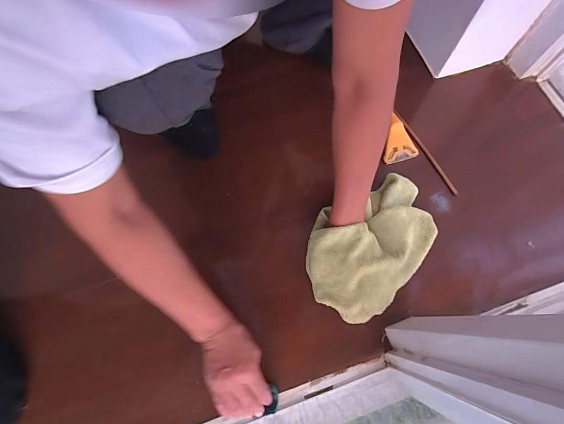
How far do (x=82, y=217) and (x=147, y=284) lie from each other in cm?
10.0

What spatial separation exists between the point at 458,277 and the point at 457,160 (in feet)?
0.956

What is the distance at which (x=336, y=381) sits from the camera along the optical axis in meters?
0.428

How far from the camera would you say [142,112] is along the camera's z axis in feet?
0.870

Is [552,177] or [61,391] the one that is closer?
[61,391]

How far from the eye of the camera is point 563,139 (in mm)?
583

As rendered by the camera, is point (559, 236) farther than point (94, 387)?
Yes

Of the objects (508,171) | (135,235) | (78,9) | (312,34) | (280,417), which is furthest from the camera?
(508,171)

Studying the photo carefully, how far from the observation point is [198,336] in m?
0.391

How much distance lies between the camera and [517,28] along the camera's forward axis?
551 mm

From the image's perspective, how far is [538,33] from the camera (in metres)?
0.533

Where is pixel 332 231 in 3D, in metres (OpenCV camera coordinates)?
(0.074, 0.029, 0.450)

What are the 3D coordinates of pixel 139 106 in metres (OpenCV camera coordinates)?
(-0.121, -0.089, 0.259)

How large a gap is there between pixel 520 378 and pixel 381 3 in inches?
12.78

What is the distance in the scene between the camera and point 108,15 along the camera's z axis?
18.2cm

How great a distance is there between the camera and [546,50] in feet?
1.768

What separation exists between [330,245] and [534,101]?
0.538m

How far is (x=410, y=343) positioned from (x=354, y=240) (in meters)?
0.148

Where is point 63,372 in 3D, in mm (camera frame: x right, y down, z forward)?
(-309, 226, 431)

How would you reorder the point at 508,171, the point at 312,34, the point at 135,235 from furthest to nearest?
the point at 508,171
the point at 312,34
the point at 135,235

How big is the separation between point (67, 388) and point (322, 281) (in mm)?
382

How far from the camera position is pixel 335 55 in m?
0.338

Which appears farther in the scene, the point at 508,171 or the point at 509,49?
the point at 508,171
